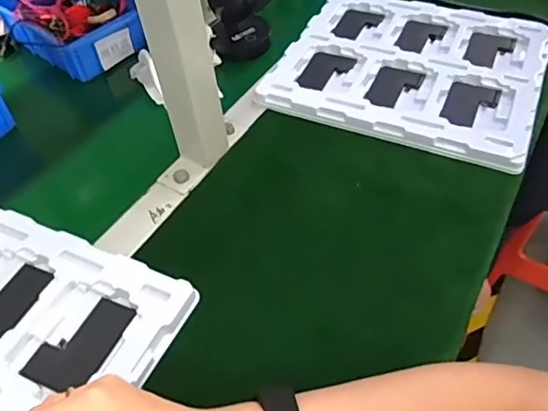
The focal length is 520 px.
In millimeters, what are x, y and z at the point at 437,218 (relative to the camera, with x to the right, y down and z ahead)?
(160, 12, 504)

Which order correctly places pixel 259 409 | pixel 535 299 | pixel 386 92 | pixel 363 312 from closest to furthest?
pixel 259 409 → pixel 363 312 → pixel 386 92 → pixel 535 299

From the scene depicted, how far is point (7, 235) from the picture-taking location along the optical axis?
519 mm

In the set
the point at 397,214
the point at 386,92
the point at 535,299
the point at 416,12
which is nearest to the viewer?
the point at 397,214

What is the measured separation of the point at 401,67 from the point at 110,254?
0.406 meters

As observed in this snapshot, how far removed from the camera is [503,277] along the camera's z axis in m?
1.224

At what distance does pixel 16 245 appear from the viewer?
0.510 m

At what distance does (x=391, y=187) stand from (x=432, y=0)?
0.364 meters

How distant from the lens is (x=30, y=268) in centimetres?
50.2

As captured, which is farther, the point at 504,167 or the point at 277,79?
the point at 277,79

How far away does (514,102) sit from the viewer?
580mm

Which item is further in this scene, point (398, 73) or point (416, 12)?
point (416, 12)

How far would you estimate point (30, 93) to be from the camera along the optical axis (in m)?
0.723

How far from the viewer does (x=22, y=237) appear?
0.512 m

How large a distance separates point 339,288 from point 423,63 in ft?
1.049

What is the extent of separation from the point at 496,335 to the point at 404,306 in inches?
36.21

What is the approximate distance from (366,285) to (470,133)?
8.29 inches

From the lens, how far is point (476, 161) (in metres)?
0.540

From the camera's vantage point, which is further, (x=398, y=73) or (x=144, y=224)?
(x=398, y=73)

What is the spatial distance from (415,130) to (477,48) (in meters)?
0.180

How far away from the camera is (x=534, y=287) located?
1.187m

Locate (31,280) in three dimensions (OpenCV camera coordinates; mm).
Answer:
(-217, 66, 493)

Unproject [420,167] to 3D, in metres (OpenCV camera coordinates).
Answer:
(0.157, -0.041, 0.550)
